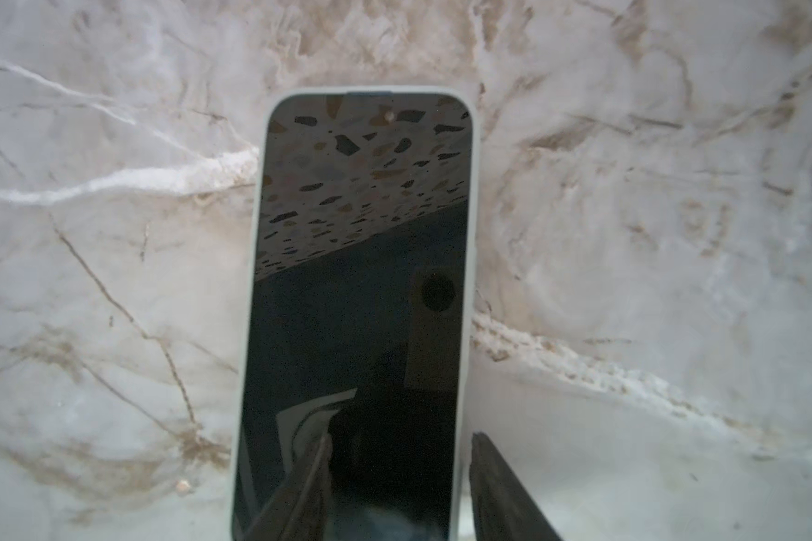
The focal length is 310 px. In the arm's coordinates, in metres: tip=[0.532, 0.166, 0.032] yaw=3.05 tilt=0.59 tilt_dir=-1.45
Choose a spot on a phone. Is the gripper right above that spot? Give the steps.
Phone: pixel (363, 240)
Where the gripper would land: (399, 449)
Gap right in the image ≈ -0.012 m
Gap up in the image ≈ 0.061 m
Image right, in the arm's axes = (cos(yaw), sin(yaw)) = (cos(3.05), sin(3.05)) = (-0.996, 0.091)
Image up, in the arm's axes = (-sin(yaw), cos(yaw)) = (-0.091, -0.996)
Move = gap right * image right + gap up * image up = -0.012 * (-0.996, 0.091) + 0.061 * (-0.091, -0.996) = (0.006, -0.062) m
Goal = tip + move = (0.532, 0.166) + (0.006, -0.062) = (0.538, 0.104) m
Distance to move = sqrt(0.006^2 + (-0.062)^2) = 0.062 m
Lined up (within 0.02 m)? 0.062 >= 0.02, so no
